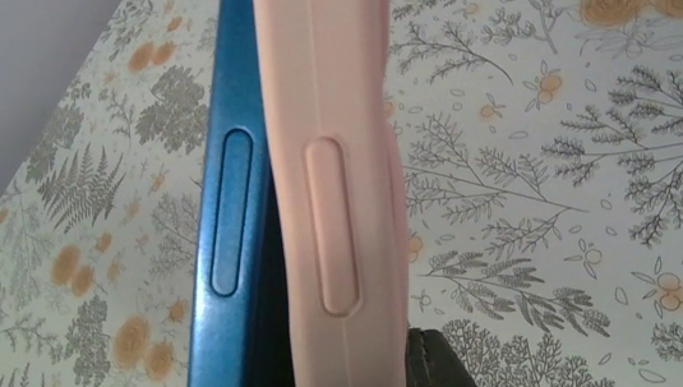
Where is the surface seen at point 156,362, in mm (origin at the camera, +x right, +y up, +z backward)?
(-141, -129, -433)

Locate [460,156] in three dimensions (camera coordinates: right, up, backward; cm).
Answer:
(7.7, 2.4, -34.9)

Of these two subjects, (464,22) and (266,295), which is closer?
(266,295)

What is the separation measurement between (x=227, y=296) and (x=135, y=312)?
44.3 cm

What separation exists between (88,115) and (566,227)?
0.55 meters

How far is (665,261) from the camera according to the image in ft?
0.86

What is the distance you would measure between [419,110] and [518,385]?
0.620 feet

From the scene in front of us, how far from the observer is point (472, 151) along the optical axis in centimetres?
34.5

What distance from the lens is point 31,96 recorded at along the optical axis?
0.72 metres

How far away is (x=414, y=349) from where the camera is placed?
0.276 feet

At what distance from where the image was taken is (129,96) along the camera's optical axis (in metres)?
0.61

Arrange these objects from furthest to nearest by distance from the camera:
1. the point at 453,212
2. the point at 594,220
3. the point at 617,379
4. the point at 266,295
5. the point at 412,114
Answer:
the point at 412,114 > the point at 453,212 > the point at 594,220 > the point at 617,379 > the point at 266,295

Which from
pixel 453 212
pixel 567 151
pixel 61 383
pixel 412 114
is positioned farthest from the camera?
pixel 61 383

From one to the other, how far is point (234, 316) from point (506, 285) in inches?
10.43

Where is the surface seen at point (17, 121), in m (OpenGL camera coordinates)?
(-0.415, 0.092, -0.716)

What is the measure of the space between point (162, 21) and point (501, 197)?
474 mm

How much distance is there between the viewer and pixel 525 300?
0.29 metres

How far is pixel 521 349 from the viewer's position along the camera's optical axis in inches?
11.27

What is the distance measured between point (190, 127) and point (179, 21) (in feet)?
0.53

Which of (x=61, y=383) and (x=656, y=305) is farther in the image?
(x=61, y=383)

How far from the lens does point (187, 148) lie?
0.51m

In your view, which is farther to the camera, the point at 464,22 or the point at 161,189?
the point at 161,189

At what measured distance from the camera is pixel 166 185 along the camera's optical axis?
1.667 feet
